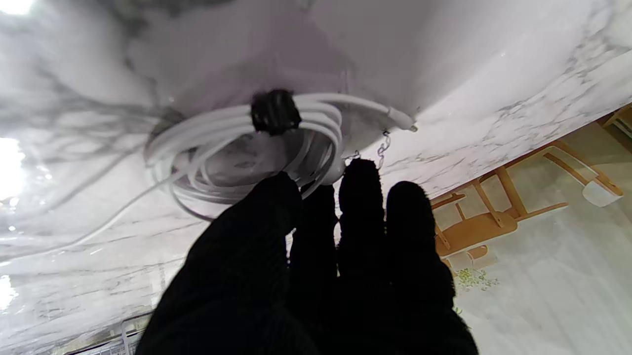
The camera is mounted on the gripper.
Prompt: Please determine how far apart the point at <53, 301> and the point at <132, 330> are. (in centimeters)
Response: 29.0 centimeters

Prompt: is the point at <132, 330> behind the point at <512, 333> depth-wise
True or false?
Response: false

Prompt: What depth does the camera see the point at <84, 165> at (centimeters)?
Response: 7.0 centimeters

